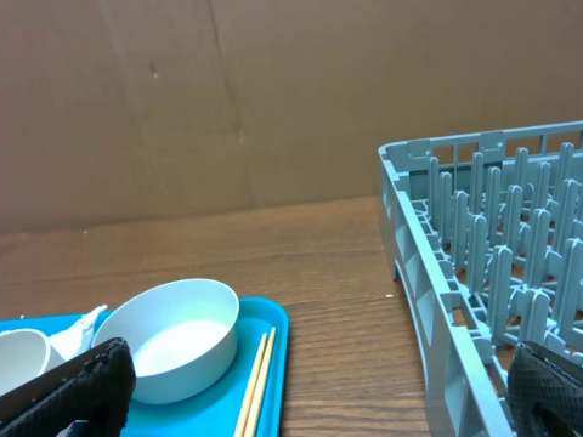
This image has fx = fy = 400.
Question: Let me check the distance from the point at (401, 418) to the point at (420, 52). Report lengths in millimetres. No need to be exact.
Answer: The direct distance between the point at (401, 418) and the point at (420, 52) works out to 460 millimetres.

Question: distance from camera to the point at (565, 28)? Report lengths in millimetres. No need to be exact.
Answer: From the viewpoint of this photo, the point at (565, 28) is 496 millimetres away.

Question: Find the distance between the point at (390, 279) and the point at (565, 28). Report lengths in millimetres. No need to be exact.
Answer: distance from the point at (390, 279) to the point at (565, 28) is roughly 419 millimetres

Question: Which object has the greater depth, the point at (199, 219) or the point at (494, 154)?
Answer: From the camera's viewpoint, the farther of the point at (199, 219) and the point at (494, 154) is the point at (199, 219).

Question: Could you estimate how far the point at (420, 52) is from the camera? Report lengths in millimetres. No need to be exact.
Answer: Judging by eye, the point at (420, 52) is 527 millimetres from the camera.

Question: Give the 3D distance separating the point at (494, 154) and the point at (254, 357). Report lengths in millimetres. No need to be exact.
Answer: As the crow flies, the point at (494, 154) to the point at (254, 357) is 398 millimetres.

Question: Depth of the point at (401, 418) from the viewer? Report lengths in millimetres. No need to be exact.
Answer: In this image, the depth of the point at (401, 418) is roughly 270 millimetres.

